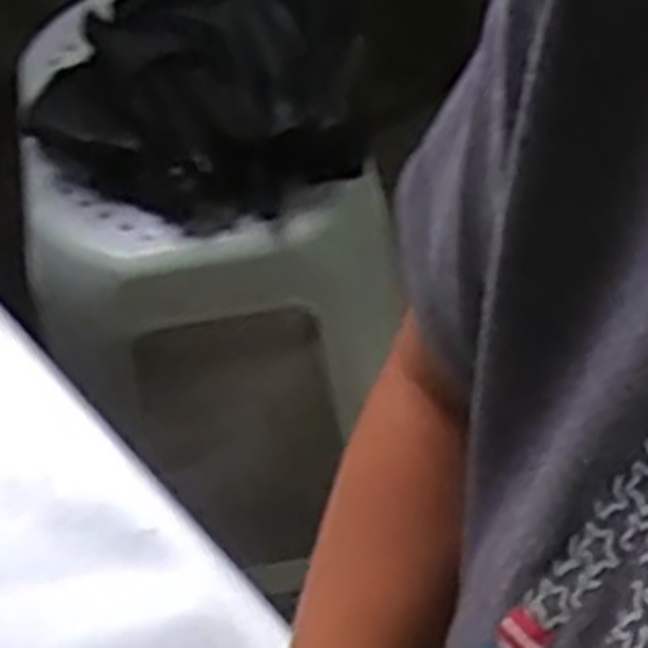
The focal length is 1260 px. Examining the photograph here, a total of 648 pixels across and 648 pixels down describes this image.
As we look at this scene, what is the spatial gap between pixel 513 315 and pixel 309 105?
24.91 inches

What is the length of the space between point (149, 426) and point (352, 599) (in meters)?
0.996

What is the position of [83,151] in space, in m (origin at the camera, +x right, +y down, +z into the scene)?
(-0.177, -0.126, 0.932)

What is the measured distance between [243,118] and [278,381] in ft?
1.891

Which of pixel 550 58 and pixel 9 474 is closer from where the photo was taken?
pixel 550 58

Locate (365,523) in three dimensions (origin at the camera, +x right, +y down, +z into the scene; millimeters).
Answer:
(14, 69, 430)

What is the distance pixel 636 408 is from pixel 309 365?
47.70 inches

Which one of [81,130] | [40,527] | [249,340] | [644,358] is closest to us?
[644,358]

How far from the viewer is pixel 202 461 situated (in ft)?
4.668

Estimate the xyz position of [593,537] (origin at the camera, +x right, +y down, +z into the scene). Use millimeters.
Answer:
(57, 45, 265)

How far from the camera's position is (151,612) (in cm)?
52.3

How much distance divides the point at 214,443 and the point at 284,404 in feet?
0.306

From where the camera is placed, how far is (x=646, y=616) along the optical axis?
24.9 cm

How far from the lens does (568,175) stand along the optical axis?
0.274 m

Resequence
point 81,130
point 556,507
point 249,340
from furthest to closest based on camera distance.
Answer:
point 249,340, point 81,130, point 556,507

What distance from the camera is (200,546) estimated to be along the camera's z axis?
1.753ft

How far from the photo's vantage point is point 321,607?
43.5 centimetres

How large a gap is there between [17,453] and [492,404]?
0.316 metres

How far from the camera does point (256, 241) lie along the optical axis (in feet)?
3.085

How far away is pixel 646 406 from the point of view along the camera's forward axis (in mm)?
249

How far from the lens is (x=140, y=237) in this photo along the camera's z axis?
0.941m

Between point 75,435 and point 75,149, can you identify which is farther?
point 75,149
